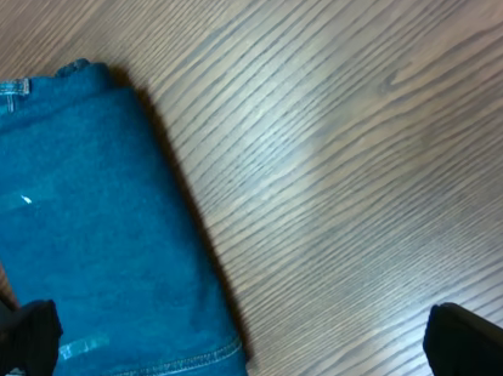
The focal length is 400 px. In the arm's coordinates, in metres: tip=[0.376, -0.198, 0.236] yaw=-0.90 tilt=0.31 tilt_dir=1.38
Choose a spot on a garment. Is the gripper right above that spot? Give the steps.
Garment: pixel (63, 174)
Where the gripper would land: (302, 165)
Offset right in the picture: about -0.182 m
Offset up in the picture: about -0.005 m
Picture right, in the arm's axes = (cos(yaw), sin(yaw)) = (cos(-0.90), sin(-0.90)) = (0.622, -0.783)
Picture up, in the arm's axes = (-sin(yaw), cos(yaw)) = (0.783, 0.622)
Move = offset right * picture right + offset up * picture up = -0.182 * (0.622, -0.783) + (-0.005) * (0.783, 0.622) = (-0.117, 0.139) m
Target = tip + move = (0.376, -0.198) + (-0.117, 0.139) = (0.259, -0.059) m
Length of the move = sqrt((-0.117)^2 + 0.139^2) = 0.182 m
Lined up (within 0.02 m)? 0.182 >= 0.02, so no
